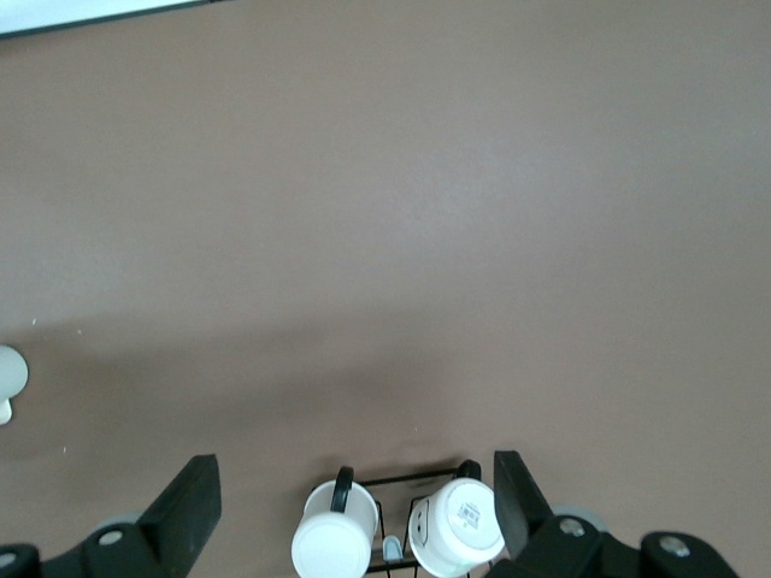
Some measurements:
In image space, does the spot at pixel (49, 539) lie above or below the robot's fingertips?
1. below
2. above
1. below
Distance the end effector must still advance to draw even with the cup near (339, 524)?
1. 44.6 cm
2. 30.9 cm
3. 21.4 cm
2. 30.9 cm
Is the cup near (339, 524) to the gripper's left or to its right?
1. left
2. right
1. left
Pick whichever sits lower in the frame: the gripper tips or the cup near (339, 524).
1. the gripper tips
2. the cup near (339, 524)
2. the cup near (339, 524)
